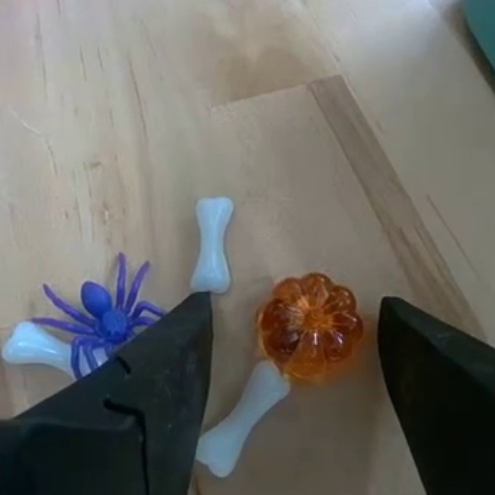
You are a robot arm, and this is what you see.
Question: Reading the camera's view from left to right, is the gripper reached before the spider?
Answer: no

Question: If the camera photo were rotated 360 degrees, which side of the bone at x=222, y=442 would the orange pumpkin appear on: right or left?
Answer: right

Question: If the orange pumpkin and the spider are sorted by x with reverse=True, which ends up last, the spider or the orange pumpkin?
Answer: the spider

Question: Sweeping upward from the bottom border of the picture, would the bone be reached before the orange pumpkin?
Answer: yes

